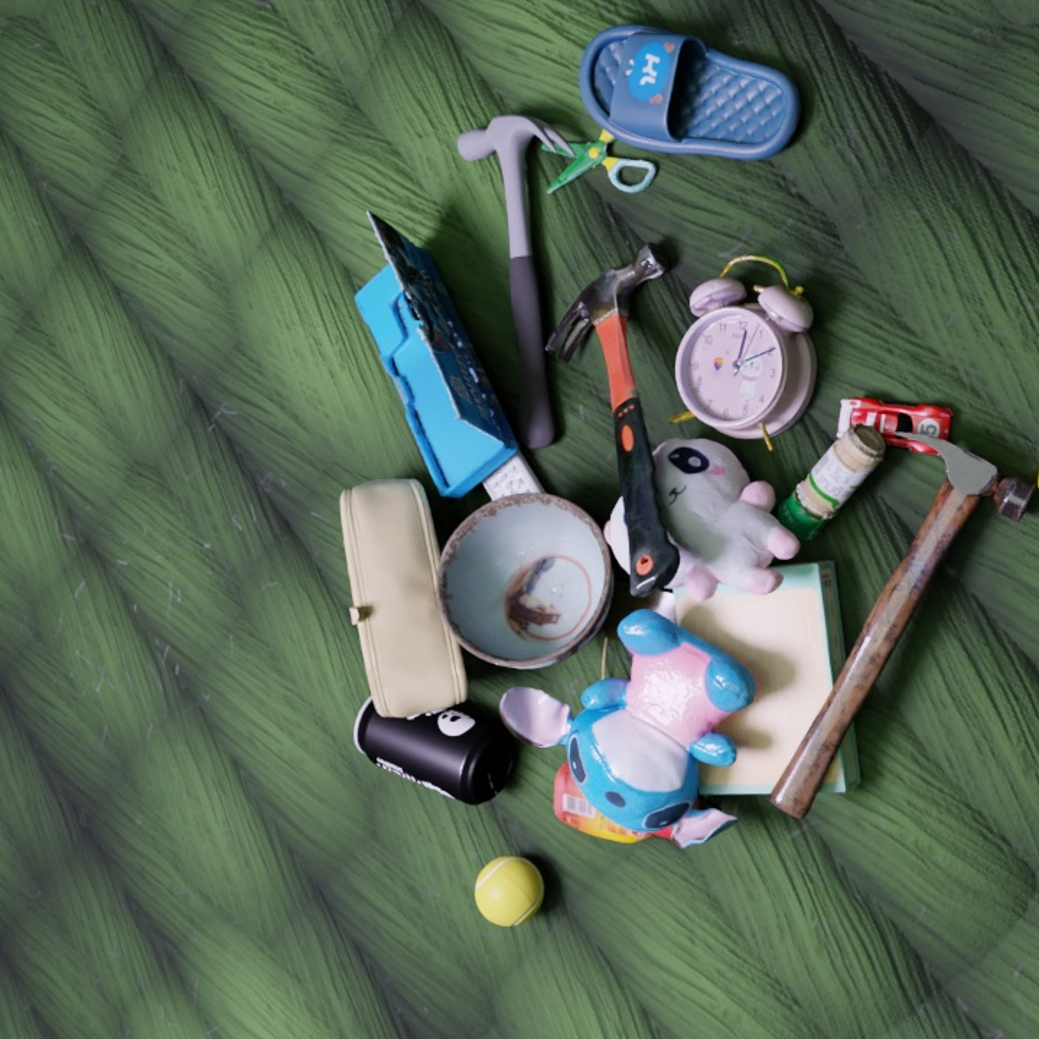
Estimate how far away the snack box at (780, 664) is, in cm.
114.1
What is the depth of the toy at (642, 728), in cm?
112.4
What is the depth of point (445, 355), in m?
1.185
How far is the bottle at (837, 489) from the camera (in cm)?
109.3
